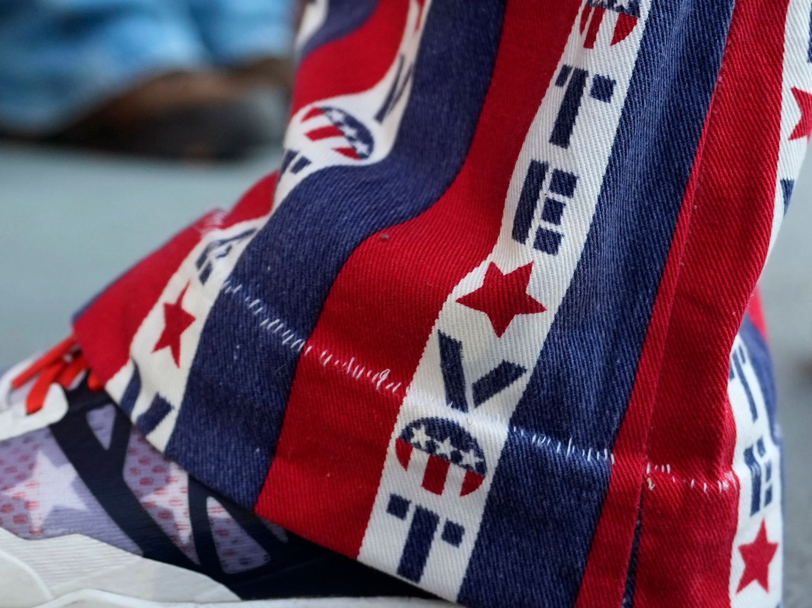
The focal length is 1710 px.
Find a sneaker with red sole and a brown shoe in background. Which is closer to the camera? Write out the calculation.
Sneaker with red sole: pixel (84, 552), depth ≈ 44.8 cm
Brown shoe in background: pixel (177, 120), depth ≈ 120.9 cm
Depths: 44.8 < 120.9
Answer: sneaker with red sole
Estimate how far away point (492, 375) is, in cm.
43.3
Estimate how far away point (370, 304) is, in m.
0.44
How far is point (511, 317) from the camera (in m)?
0.43
